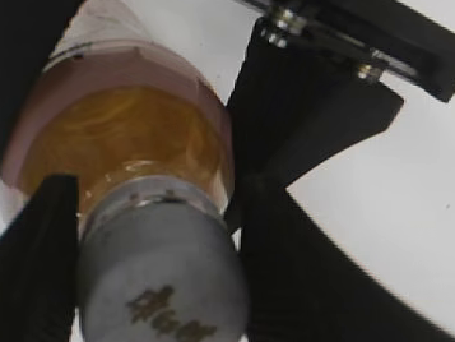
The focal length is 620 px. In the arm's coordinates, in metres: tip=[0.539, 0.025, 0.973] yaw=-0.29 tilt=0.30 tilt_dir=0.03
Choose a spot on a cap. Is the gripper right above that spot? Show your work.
Cap: pixel (163, 297)
Spot straight below the gripper: (162, 226)
Error right in the picture ≈ -0.006 m
Error up in the picture ≈ -0.002 m
Picture right, in the arm's axes = (cos(yaw), sin(yaw)) = (cos(-0.29), sin(-0.29)) = (0.958, -0.286)
Picture up, in the arm's axes = (-sin(yaw), cos(yaw)) = (0.286, 0.958)
Move = error right × picture right + error up × picture up = -0.006 × (0.958, -0.286) + (-0.002) × (0.286, 0.958) = (-0.006, 0.000) m
Goal = tip + move = (0.539, 0.025) + (-0.006, 0.000) = (0.533, 0.025) m
Length of the move = √((-0.006)² + 0.000²) = 0.006 m
Lined up (within 0.02 m)? 0.006 < 0.02, so yes
